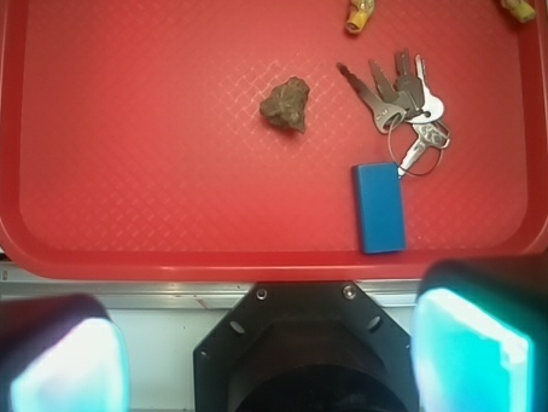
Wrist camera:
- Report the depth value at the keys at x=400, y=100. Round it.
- Roughly 0.28 m.
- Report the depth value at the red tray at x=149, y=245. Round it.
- Roughly 0.29 m.
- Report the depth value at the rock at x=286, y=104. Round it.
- Roughly 0.26 m.
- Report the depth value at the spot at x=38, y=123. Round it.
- Roughly 0.28 m.
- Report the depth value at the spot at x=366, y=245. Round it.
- Roughly 0.28 m.
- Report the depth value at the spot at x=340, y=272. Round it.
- Roughly 0.28 m.
